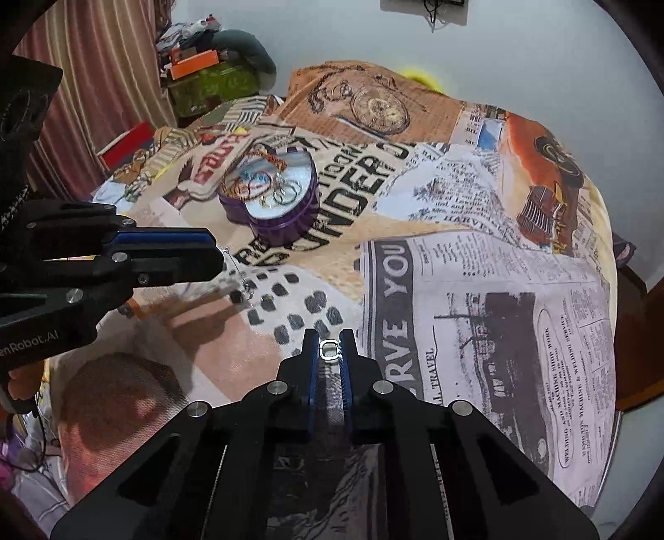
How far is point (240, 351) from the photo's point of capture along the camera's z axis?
0.420 ft

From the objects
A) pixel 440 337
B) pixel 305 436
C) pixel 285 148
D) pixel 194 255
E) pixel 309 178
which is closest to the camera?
pixel 305 436

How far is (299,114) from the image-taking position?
0.450 metres

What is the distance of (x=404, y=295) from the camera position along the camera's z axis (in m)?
0.151

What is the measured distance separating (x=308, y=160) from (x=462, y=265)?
0.572 ft

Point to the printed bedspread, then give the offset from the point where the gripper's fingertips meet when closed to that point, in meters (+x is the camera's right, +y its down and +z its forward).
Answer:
(477, 290), offset (0.105, -0.025, 0.025)

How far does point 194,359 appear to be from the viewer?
4.81 inches

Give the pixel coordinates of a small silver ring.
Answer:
[330,350]

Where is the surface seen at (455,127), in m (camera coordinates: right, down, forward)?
(0.305, -0.340, 0.466)

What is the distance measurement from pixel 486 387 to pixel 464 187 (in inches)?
8.35

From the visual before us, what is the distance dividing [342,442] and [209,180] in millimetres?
296

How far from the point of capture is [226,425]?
6.4 cm

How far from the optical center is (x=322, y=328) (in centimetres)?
13.9

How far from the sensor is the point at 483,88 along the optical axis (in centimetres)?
79.5

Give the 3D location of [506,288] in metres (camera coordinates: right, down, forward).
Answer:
(0.135, 0.011, 0.155)

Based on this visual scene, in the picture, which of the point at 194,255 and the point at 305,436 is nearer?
the point at 305,436

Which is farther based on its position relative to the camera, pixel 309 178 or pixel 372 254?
pixel 309 178

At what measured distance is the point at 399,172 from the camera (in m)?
0.266

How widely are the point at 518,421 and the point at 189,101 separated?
1860 millimetres
